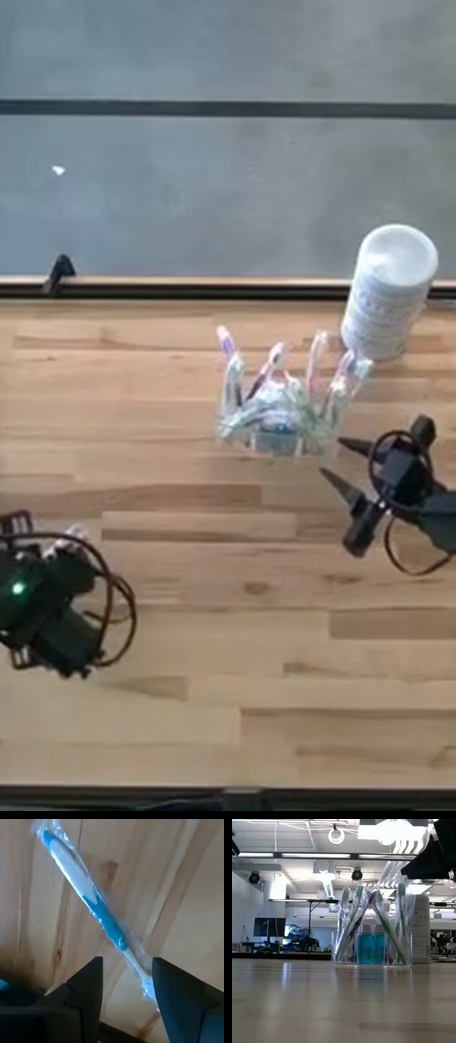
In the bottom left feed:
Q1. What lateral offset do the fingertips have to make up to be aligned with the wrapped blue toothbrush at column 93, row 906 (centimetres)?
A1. left: 2.3

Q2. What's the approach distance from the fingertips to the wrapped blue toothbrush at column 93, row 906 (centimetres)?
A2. 7.5

